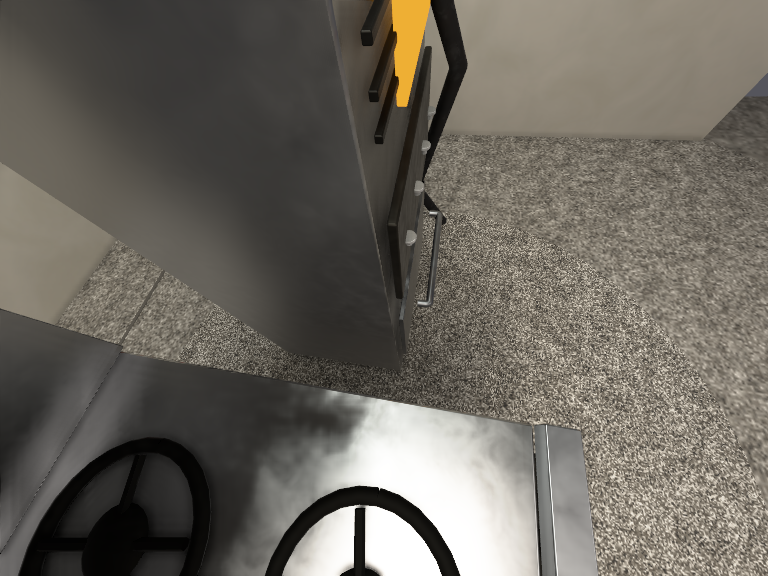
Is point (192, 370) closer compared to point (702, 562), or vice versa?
point (192, 370)

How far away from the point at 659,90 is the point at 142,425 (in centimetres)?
272.8

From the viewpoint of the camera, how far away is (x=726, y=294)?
4.494 ft

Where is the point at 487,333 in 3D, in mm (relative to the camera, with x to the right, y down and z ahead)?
(509, 224, 1389)

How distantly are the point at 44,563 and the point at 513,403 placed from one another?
1.355 meters

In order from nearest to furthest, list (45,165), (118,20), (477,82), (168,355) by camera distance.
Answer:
(118,20)
(45,165)
(168,355)
(477,82)

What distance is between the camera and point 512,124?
1961 mm

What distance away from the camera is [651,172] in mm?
1760

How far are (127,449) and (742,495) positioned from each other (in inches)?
74.40

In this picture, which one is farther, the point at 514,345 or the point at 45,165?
the point at 514,345

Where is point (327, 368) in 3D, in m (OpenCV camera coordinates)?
(-0.277, 0.394, 1.382)

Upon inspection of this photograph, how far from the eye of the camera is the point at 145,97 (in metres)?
0.291

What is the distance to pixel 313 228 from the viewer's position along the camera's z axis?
1.456ft

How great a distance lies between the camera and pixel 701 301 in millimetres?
1365

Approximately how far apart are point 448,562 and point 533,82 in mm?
2260

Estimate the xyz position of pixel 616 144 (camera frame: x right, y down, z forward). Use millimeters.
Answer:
(1564, -965, 1898)

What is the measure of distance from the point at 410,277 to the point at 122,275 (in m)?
1.910

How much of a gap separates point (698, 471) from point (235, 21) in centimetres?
180.6

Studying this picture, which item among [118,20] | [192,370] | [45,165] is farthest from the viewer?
[192,370]

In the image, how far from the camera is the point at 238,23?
220mm

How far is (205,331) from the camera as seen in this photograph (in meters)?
1.536

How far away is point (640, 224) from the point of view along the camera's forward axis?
159.5 cm
